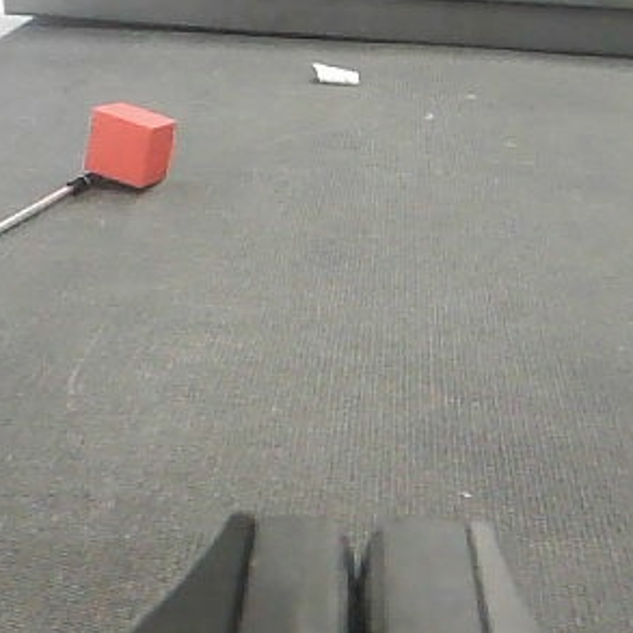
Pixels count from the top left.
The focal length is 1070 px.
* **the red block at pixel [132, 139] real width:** 4.3 cm.
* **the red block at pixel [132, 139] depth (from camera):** 57.6 cm.
